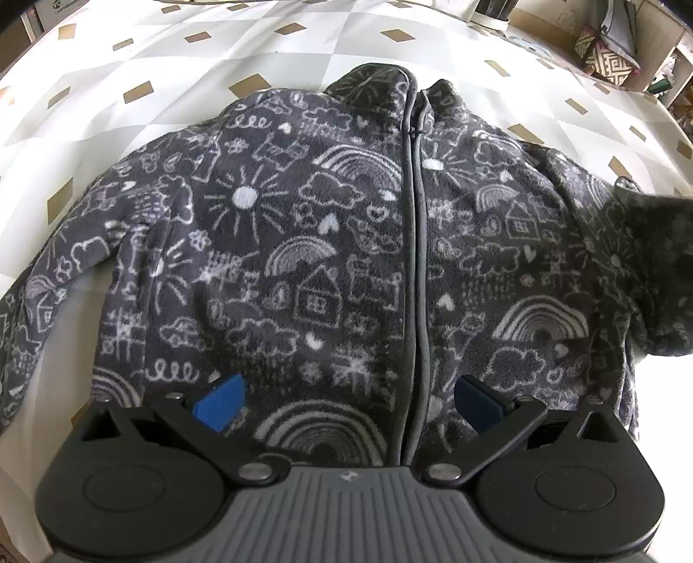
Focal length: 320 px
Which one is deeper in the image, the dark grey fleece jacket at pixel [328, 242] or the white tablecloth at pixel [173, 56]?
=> white tablecloth
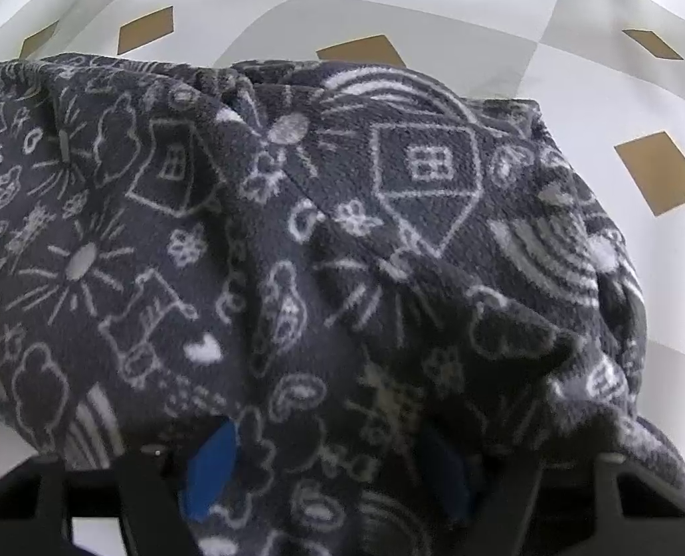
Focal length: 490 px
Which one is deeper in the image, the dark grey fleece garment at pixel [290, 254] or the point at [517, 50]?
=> point at [517, 50]
